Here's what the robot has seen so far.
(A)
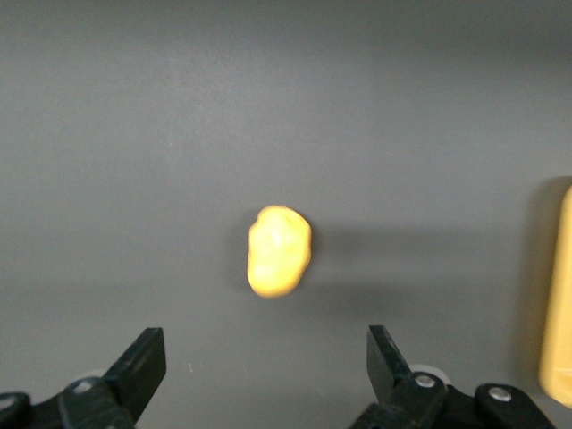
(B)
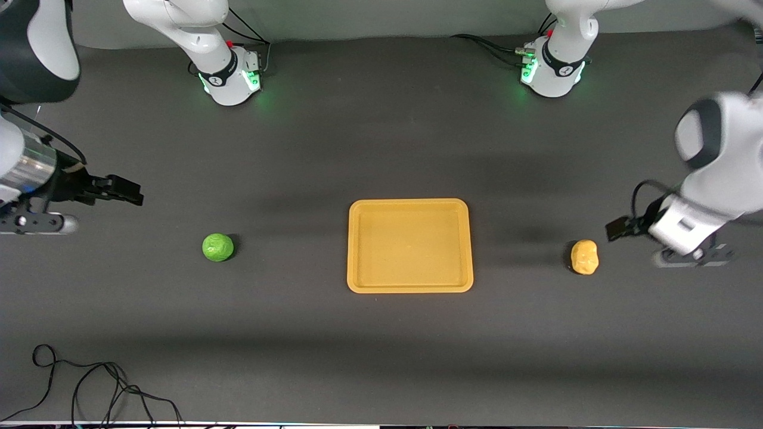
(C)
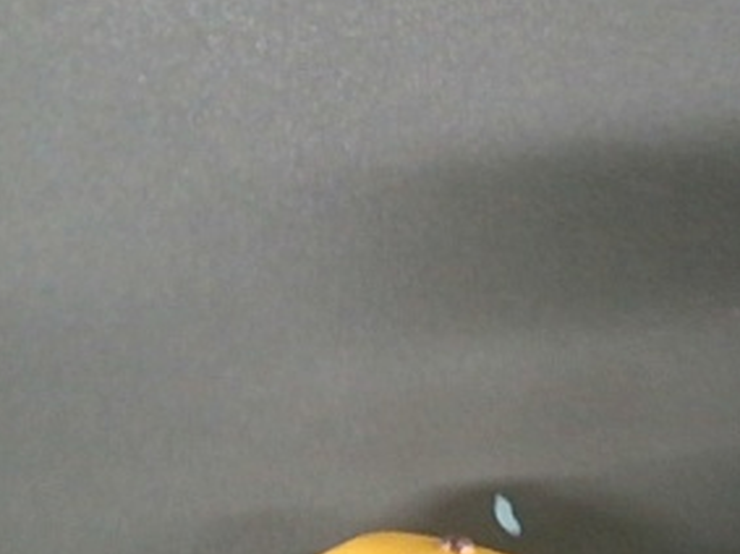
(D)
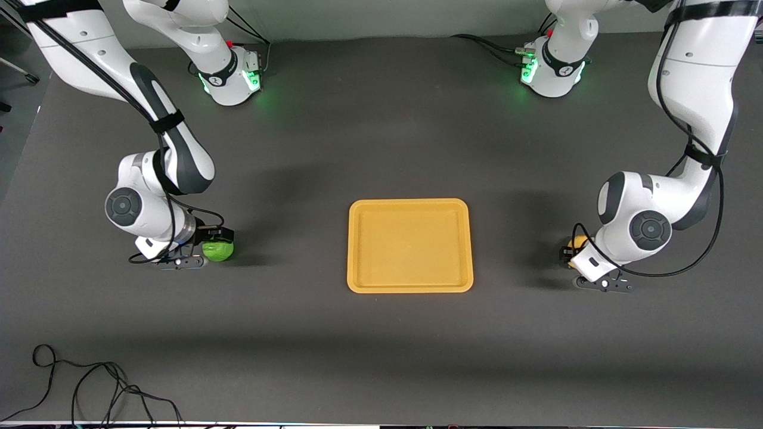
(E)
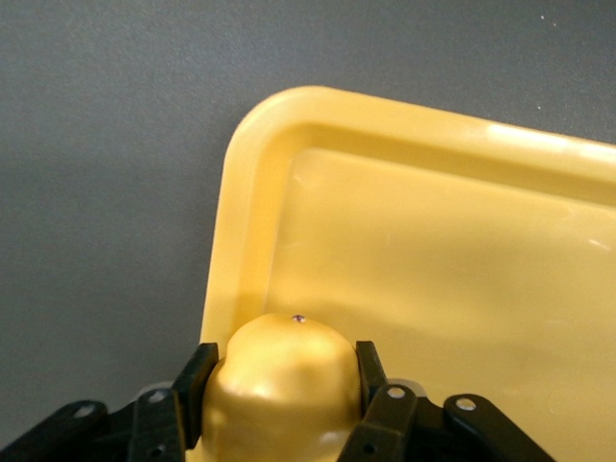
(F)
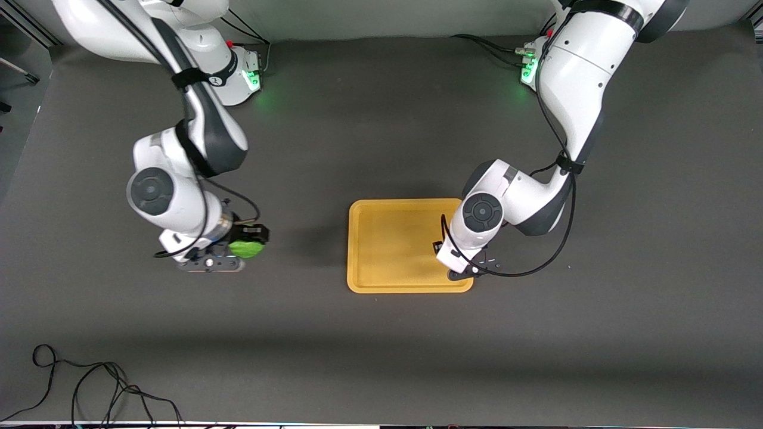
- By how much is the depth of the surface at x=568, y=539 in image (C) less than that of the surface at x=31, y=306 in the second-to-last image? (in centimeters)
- 4.0 centimetres
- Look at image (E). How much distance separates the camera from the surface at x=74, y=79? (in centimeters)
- about 17.9 centimetres
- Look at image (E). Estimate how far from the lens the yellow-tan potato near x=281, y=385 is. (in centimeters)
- about 12.3 centimetres
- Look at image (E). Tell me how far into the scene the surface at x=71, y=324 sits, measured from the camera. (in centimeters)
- about 20.6 centimetres
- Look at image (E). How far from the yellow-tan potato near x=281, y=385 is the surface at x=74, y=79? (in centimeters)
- about 17.2 centimetres
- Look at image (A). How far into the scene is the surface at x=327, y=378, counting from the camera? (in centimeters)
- about 40.9 centimetres
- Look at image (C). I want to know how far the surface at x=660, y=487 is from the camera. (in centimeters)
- about 16.1 centimetres
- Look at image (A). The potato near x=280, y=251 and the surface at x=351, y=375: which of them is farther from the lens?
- the surface at x=351, y=375
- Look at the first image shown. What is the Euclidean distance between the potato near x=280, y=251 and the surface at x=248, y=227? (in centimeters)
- about 6.3 centimetres
